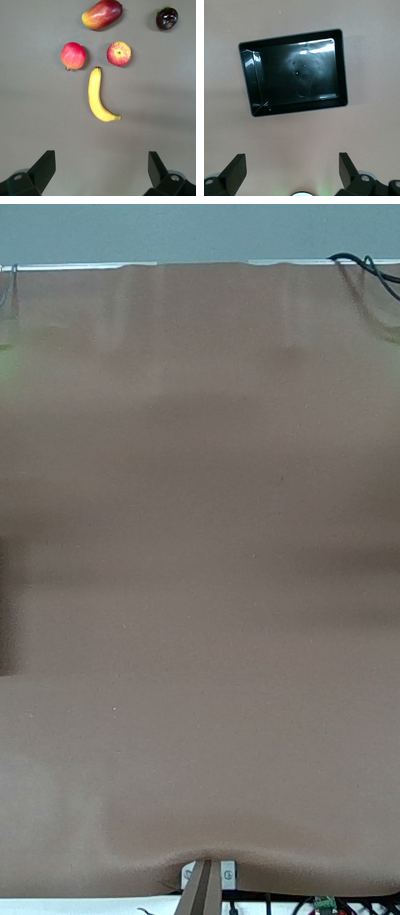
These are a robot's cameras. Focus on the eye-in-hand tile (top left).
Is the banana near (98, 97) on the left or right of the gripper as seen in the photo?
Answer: Pretty sure it's left.
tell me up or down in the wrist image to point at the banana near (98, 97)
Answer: Go up to aim at the banana near (98, 97).
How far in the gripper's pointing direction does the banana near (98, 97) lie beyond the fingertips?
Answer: About 355 mm.
